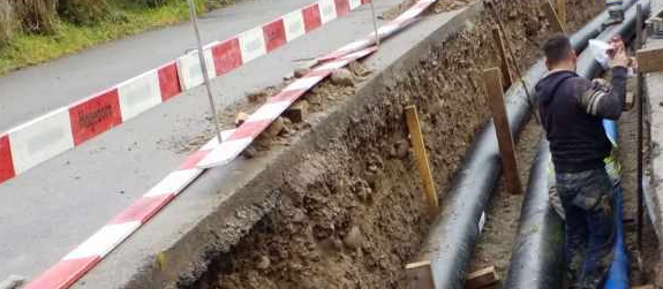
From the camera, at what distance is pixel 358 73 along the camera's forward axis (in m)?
7.74

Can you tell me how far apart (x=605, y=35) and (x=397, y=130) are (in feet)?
17.9

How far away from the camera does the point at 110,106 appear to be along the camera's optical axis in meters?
5.55

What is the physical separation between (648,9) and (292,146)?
785 centimetres

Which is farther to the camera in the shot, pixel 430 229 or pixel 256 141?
pixel 430 229

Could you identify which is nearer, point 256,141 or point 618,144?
point 256,141

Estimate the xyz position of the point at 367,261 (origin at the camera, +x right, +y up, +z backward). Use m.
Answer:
(0.23, -0.73, -6.66)

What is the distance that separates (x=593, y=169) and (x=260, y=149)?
194cm

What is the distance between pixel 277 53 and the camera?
1029cm

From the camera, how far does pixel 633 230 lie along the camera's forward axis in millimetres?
7504

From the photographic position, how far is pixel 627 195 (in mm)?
8328

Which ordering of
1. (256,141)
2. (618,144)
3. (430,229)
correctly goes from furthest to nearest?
(618,144), (430,229), (256,141)

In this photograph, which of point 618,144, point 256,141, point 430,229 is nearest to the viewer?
point 256,141

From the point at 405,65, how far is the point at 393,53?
190mm

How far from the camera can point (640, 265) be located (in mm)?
6683

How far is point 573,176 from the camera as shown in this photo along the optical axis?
6.22 metres

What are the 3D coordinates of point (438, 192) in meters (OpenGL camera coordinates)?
(0.85, -0.38, -8.45)

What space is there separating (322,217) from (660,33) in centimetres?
483

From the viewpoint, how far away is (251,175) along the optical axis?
18.3 feet

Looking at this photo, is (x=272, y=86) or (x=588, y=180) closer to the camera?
(x=588, y=180)

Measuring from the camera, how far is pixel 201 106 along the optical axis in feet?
27.5

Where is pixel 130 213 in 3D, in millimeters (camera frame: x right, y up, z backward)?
(-928, -321, -5127)

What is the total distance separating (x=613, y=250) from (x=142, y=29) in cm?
877
